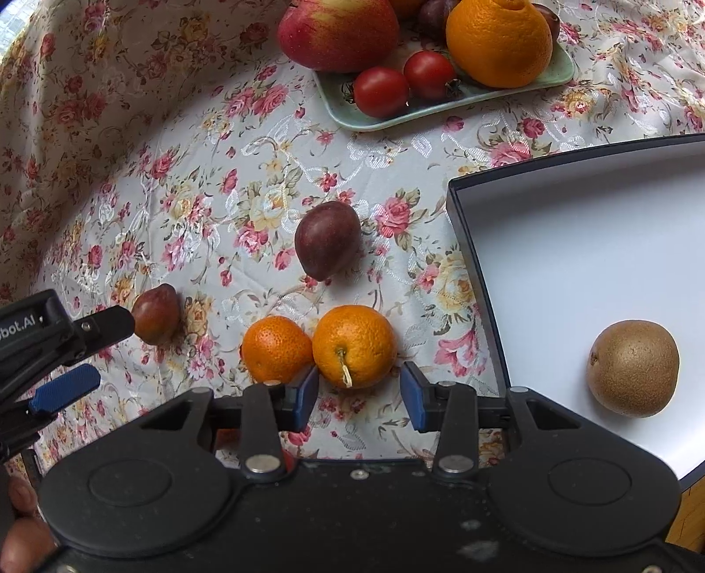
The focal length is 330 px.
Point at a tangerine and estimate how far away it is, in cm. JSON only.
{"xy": [275, 349], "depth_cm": 15.3}
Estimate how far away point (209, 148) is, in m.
0.213
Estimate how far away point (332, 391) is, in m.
0.178
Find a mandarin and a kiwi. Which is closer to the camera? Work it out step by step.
Mandarin: pixel (353, 339), depth ≈ 14.6 cm
Kiwi: pixel (632, 365), depth ≈ 11.2 cm
Compare the depths: 11.2 < 14.6
Answer: kiwi
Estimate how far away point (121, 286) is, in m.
0.217
